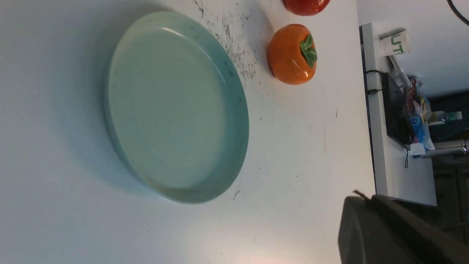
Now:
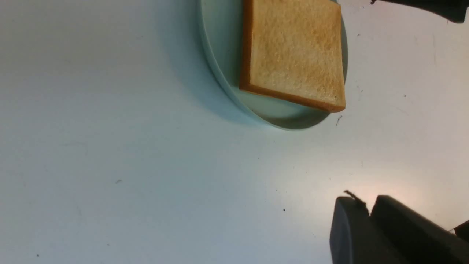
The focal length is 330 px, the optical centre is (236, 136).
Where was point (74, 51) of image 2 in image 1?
out of view
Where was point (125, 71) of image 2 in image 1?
[11, 130]
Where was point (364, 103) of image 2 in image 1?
[260, 180]
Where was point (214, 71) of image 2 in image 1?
[114, 139]
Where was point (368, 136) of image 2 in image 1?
[261, 212]
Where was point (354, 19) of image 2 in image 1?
[257, 104]
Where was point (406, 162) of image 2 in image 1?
[294, 238]
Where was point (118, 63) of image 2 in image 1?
[5, 120]
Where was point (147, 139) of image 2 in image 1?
[22, 206]
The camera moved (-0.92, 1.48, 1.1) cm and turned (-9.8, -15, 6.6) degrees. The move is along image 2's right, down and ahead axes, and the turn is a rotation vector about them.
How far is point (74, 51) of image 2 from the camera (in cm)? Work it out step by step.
In image 1: out of view, so can't triangulate
Depth by eye ≈ 20.8 cm
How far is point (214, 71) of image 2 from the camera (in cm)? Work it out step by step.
In image 1: (114, 139)
Lens distortion: small
Without the rotation = (114, 139) rotated by (9.8, 15, -6.6) degrees = (203, 92)
Shift in y = 92 - 71 = 21 px
Pixels from centre = 92 - 136 = -44 px
Depth = (focal length × move down - pixels from centre × move ahead) / shift = (330 × 1.48 - (-44) × 1.1) / 21 = (488.4 - (-48.4)) / 21 = 536.8 / 21 = 25.6 cm
